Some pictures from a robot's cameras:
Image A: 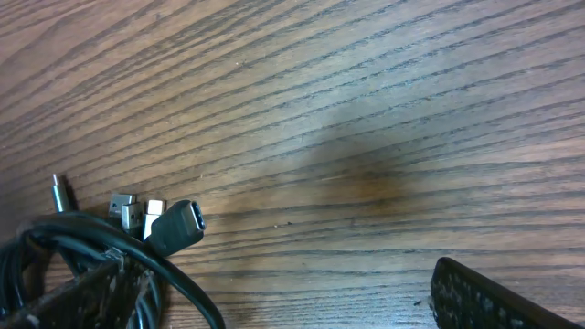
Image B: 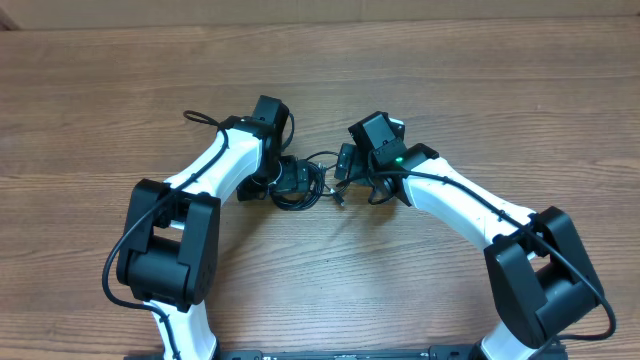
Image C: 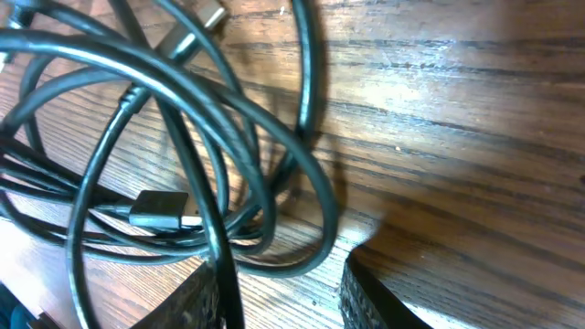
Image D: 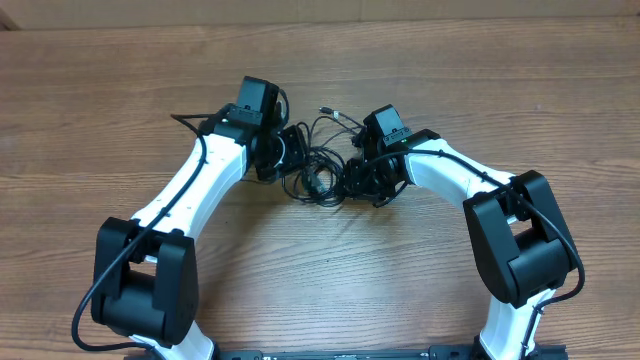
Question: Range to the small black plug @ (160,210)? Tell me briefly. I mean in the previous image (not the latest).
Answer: The camera is 108mm from the small black plug @ (160,210).

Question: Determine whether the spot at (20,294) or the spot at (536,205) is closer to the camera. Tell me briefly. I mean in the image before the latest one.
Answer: Going with the spot at (536,205).

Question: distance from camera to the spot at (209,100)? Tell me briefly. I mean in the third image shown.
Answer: Close to 68mm.

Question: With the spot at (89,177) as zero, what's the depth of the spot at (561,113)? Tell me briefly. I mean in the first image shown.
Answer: That's about -56mm.

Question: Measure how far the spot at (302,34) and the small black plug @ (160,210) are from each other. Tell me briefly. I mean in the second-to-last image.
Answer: Best guess: 78mm.

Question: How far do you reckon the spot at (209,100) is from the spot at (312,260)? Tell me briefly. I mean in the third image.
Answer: roughly 60mm

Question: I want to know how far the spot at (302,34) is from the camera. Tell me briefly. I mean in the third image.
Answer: Its depth is about 75mm.

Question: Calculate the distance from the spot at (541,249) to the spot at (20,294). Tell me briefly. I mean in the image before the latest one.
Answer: Estimated: 641mm.

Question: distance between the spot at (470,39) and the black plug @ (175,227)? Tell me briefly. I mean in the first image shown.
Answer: Approximately 134mm.

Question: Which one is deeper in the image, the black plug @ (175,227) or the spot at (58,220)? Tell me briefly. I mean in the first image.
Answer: The spot at (58,220) is the more distant one.

